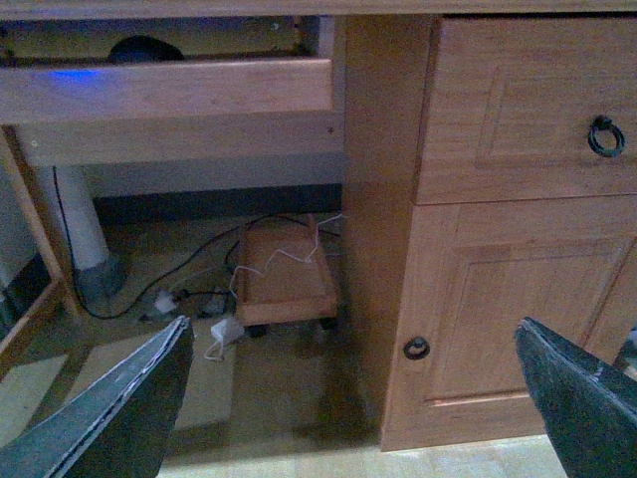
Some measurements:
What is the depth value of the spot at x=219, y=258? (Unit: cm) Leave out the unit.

130.4

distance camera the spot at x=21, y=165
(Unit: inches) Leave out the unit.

35.1

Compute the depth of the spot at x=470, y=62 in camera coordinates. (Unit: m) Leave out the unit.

0.384

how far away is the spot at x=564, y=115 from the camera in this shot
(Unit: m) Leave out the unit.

0.422

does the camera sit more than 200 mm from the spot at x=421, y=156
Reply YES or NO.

YES

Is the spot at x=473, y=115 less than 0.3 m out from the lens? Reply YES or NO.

NO

